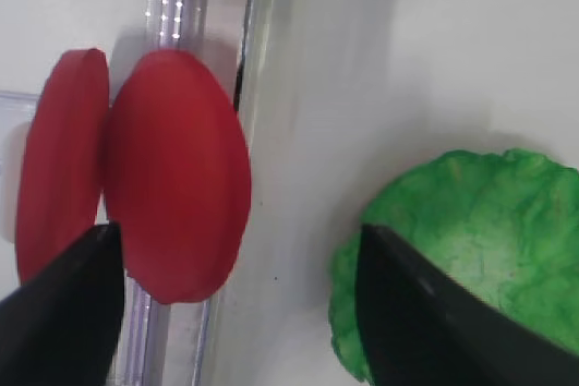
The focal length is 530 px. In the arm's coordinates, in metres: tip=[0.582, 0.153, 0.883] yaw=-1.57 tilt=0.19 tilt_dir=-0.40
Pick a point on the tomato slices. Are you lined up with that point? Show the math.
Tomato slices: pixel (178, 173)
Where the gripper would land: (233, 207)
Gap right in the picture ≈ -0.015 m
Gap up in the picture ≈ 0.007 m
Picture right, in the arm's axes = (cos(yaw), sin(yaw)) = (cos(-1.57), sin(-1.57)) = (0.001, -1.000)
Picture up, in the arm's axes = (-sin(yaw), cos(yaw)) = (1.000, 0.001)
Move = gap right × picture right + gap up × picture up = -0.015 × (0.001, -1.000) + 0.007 × (1.000, 0.001) = (0.007, 0.015) m
Goal = tip + move = (0.582, 0.153) + (0.007, 0.015) = (0.589, 0.168) m
Length of the move = √(0.007² + 0.015²) = 0.017 m
Lined up (within 0.02 m)? 0.017 < 0.02, so yes
